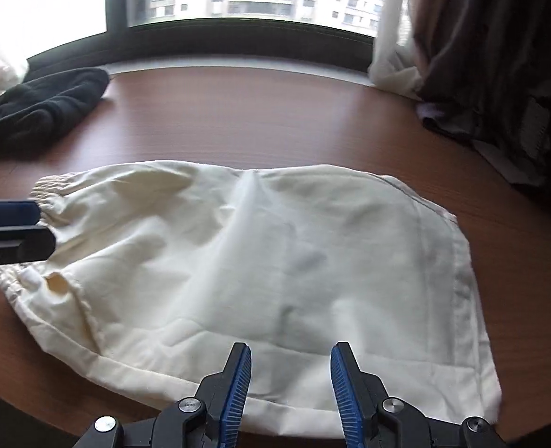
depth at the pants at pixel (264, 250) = 0.196 meters
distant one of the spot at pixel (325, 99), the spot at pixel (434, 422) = the spot at pixel (325, 99)
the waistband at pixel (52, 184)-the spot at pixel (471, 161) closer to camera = the waistband at pixel (52, 184)
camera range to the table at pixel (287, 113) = 0.403 meters
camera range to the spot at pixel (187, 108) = 0.393 meters
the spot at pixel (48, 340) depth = 0.121 meters
